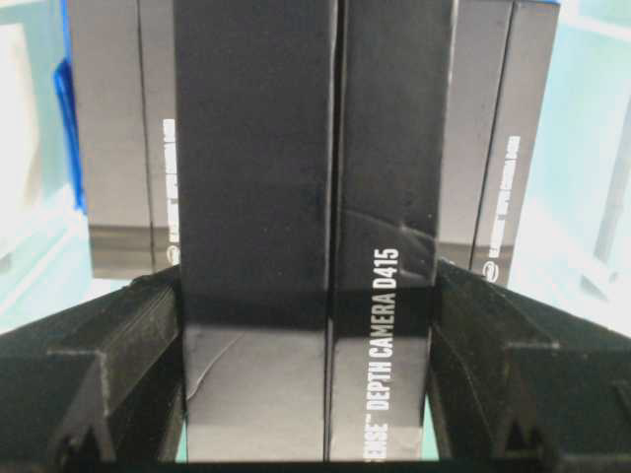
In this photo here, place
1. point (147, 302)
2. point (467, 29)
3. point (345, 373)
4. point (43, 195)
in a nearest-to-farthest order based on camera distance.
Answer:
point (147, 302)
point (345, 373)
point (467, 29)
point (43, 195)

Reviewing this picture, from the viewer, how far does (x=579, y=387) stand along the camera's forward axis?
0.08 meters

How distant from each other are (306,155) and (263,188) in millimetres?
10

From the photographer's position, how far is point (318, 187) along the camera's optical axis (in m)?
0.12

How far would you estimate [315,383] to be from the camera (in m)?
0.13

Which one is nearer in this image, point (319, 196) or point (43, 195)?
point (319, 196)

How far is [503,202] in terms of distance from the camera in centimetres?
31.3

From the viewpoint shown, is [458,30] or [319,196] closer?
[319,196]

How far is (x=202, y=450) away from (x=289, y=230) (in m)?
0.05

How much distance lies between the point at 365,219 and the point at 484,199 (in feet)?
0.67

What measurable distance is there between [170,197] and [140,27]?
79 mm

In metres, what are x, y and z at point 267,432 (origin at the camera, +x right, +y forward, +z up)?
(-0.010, 0.138, -0.040)

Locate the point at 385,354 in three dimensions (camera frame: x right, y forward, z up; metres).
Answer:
(0.015, 0.133, -0.022)

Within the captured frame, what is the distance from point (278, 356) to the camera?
5.19 inches

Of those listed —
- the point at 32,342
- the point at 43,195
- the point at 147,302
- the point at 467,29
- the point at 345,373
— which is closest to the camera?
the point at 32,342

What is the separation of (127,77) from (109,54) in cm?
1.2

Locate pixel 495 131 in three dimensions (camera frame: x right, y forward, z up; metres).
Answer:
(0.085, 0.300, 0.054)

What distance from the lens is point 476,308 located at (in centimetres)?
10.7

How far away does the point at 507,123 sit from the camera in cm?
29.9

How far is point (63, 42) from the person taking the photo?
0.36 meters

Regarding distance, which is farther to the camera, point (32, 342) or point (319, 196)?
point (319, 196)

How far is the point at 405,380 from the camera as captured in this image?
0.14 metres

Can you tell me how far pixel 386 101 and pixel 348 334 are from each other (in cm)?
4.7
